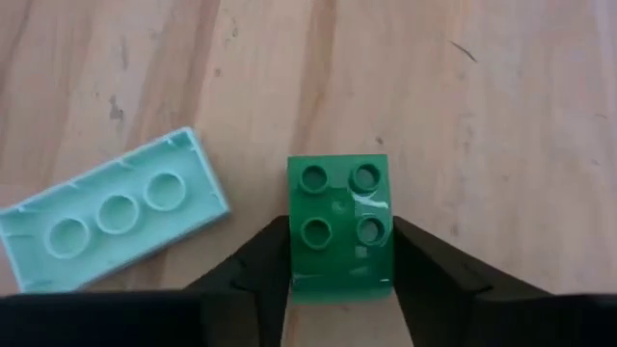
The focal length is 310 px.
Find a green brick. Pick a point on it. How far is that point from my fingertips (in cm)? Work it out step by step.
Where the fingertips would meet: pixel (339, 228), depth ≈ 10.9 cm
Green brick: pixel (339, 183), depth ≈ 9.5 cm
Forward = object depth - fingertip depth = 9.5 - 10.9 = -1.4 cm
Right of the fingertips ≈ -0.1 cm
Down from the fingertips ≈ -1.6 cm
Straight-line distance = √(forward² + right² + down²) = √((-1.4)² + (-0.1)² + (-1.6)²) = 2.1 cm
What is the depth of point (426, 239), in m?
0.085
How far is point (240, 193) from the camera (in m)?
0.112
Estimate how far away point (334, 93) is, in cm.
12.2
